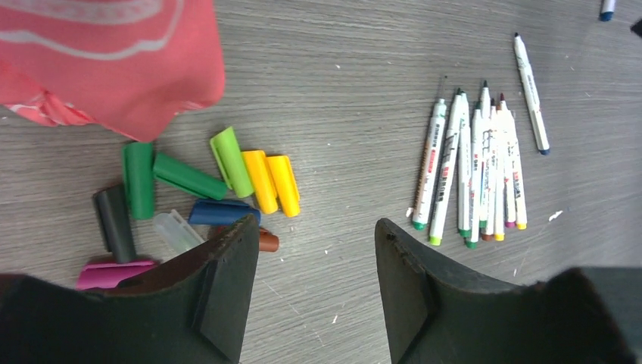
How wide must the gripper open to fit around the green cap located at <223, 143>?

Approx. 15 mm

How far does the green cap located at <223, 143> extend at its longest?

Approx. 39 mm

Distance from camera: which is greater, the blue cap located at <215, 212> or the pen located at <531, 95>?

The pen

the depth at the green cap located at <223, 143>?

Approx. 185 mm

